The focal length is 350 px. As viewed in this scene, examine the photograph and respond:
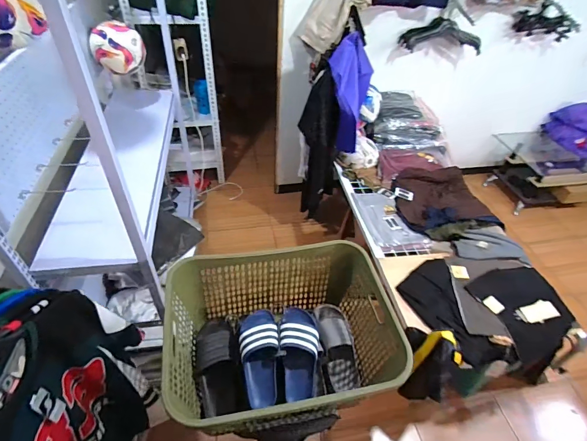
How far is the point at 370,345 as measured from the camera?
37.98 inches

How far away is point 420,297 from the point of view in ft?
4.218

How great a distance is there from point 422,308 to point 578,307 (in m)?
1.389

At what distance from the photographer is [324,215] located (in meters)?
2.163

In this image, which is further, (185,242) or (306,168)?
(306,168)

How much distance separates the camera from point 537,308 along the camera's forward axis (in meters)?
1.233

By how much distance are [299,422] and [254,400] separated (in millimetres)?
128

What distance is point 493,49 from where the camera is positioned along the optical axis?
196.0cm

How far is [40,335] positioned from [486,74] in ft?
7.718

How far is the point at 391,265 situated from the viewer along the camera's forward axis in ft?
4.503

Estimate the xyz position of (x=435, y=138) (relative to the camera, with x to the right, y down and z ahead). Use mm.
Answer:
(780, -449, 1919)

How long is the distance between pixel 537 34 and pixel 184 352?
2320 millimetres

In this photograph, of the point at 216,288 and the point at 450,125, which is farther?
the point at 450,125

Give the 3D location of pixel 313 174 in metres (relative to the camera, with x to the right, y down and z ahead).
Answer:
(0.108, -0.255, 1.922)

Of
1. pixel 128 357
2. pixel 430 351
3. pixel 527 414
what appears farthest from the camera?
pixel 527 414

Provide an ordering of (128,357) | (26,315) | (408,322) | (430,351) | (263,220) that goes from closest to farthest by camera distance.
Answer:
1. (26,315)
2. (128,357)
3. (430,351)
4. (408,322)
5. (263,220)

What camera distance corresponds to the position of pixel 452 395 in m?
1.442

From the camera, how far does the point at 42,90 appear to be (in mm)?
1082

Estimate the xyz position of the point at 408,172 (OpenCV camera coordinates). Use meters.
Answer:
(0.592, -0.247, 1.786)

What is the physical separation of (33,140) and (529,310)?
1708 mm

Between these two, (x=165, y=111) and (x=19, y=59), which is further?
(x=165, y=111)

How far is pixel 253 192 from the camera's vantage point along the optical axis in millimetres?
2522

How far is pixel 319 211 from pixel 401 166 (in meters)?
0.564
